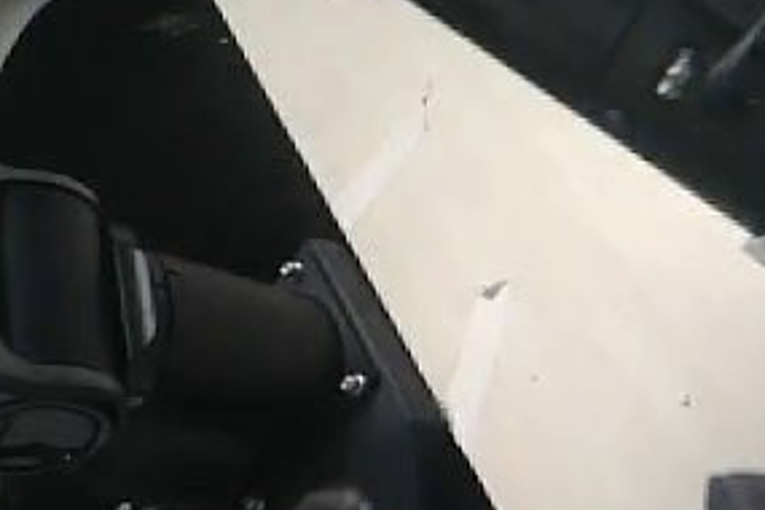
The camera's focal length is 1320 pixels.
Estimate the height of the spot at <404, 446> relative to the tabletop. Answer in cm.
It's 2.0cm up.
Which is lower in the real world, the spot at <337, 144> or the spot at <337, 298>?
It's the spot at <337, 144>.
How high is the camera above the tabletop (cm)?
It's 36.6cm up.
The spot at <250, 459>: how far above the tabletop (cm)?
It's 4.7cm up.
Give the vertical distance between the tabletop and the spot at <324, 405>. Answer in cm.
It's 2.8cm up.
